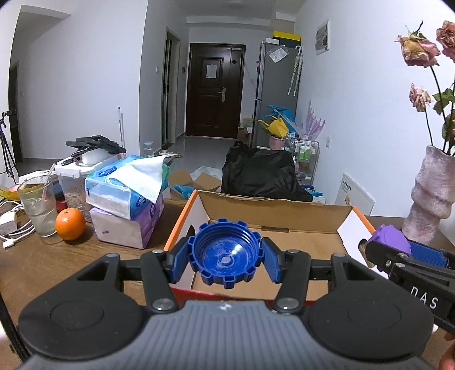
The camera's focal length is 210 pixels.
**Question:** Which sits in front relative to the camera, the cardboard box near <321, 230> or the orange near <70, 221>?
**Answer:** The nearer one is the orange.

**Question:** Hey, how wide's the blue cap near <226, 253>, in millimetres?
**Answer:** Just about 48 millimetres.

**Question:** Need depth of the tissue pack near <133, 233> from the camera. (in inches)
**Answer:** Depth: 12.4 inches.

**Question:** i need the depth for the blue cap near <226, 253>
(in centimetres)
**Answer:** 14.9 centimetres or so.

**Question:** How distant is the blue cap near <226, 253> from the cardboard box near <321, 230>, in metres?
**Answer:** I'd say 0.326 metres.

